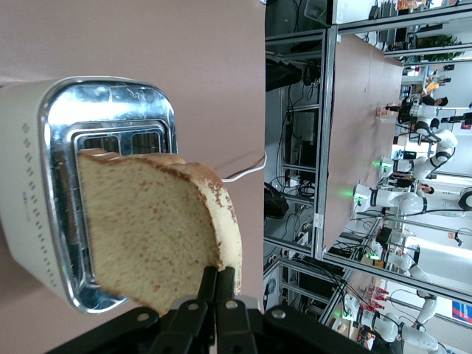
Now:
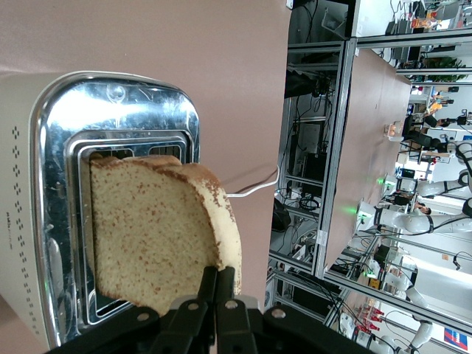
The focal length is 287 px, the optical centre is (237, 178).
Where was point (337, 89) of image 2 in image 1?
[322, 76]
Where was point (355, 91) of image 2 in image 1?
[340, 76]
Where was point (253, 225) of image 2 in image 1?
[245, 208]
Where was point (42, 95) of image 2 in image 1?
[43, 98]
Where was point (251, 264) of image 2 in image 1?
[246, 245]
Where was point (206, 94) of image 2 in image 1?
[189, 89]
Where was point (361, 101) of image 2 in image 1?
[348, 86]
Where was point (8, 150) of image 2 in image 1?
[20, 142]
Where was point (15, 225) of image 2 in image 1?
[30, 201]
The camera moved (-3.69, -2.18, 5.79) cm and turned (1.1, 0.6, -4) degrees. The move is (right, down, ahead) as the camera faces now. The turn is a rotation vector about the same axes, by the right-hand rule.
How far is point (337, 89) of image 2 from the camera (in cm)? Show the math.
In image 1: (322, 76)
Lens distortion: small
Corrected for the turn = (322, 76) rotated by (-1.1, -0.6, 4) degrees = (325, 88)
Parallax in x = 325 − 337 = -12 px
Pixels from centre = 325 − 237 = 88 px
Depth = (focal length × move right − pixels from centre × move ahead) ÷ parallax = (287 × (-3.69) − 88 × 5.79) ÷ (-12) = (-1059.03 − 509.52) ÷ (-12) = -1568.55 ÷ (-12) = 130.7 cm
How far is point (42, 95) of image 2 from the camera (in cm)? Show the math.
In image 1: (43, 98)
Lens distortion: small
Corrected for the turn = (43, 98) rotated by (-1.1, -0.6, 4) degrees = (46, 90)
Parallax in y = 90 − 95 = -5 px, too small to triangulate
Depth ≈ 17.9 cm
